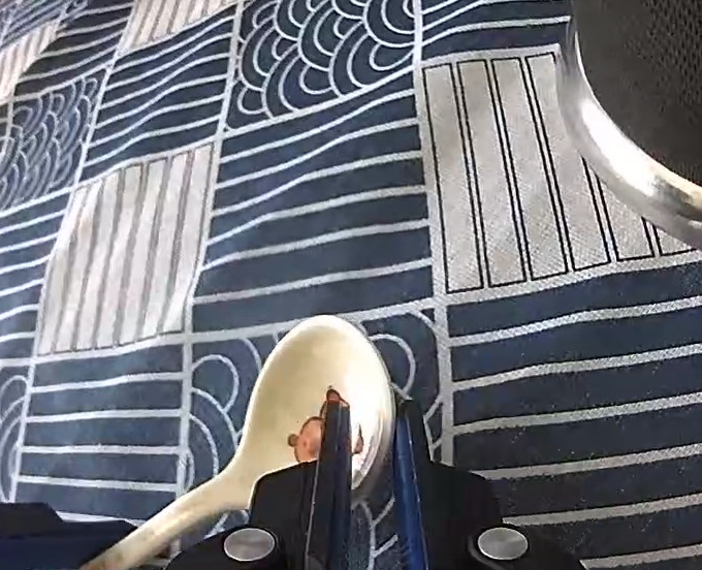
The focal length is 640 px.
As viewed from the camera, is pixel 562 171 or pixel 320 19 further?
pixel 320 19

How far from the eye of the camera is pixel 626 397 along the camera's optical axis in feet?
0.409

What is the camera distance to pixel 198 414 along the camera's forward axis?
168mm

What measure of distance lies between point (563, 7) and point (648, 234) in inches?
3.32

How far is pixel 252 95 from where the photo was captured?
0.711 feet

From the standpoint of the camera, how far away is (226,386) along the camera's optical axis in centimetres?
16.8

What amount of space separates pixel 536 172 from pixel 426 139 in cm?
3.4

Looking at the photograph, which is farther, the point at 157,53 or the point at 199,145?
the point at 157,53

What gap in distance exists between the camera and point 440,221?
162 mm

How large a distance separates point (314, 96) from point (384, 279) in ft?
0.251

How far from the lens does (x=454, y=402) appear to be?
141 millimetres

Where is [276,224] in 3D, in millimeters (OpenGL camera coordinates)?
(-22, 18, -185)

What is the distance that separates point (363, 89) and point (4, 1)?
1.276 ft

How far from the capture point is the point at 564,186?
15.2 cm

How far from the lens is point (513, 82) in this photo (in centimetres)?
17.2

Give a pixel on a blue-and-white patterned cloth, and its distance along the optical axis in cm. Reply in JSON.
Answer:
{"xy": [318, 154], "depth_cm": 19.0}

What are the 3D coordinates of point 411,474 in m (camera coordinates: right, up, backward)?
(0.010, -0.031, -0.100)
